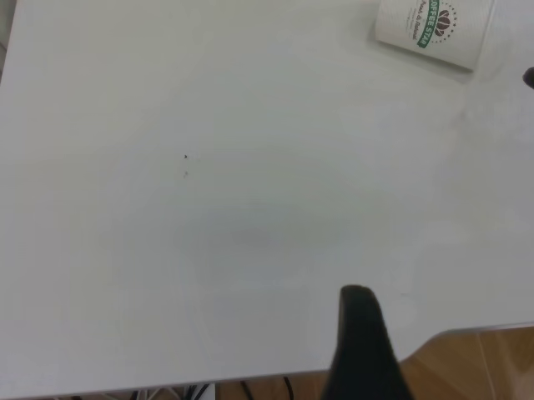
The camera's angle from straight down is 25 degrees.
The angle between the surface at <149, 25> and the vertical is 90 degrees.
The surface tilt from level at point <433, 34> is 85 degrees.
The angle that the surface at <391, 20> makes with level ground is 79 degrees.
